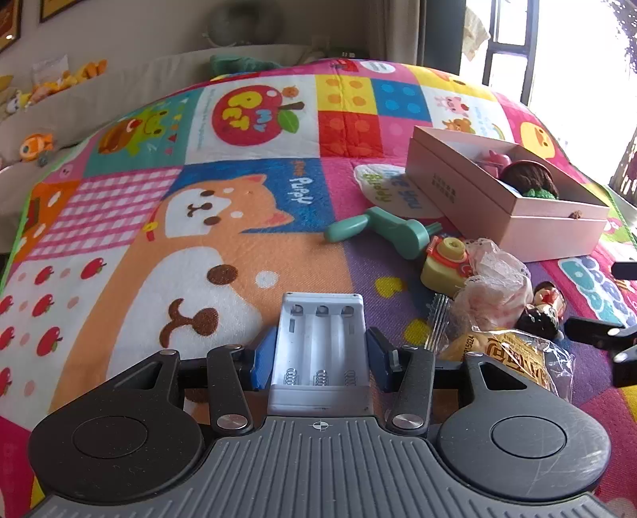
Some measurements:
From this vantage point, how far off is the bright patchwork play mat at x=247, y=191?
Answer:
I'd estimate 31.2 centimetres.
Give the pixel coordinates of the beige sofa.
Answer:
x=120, y=91
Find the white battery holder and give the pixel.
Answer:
x=321, y=350
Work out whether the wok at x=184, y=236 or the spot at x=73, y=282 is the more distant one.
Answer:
I can't answer that: there isn't a wok in the photo.
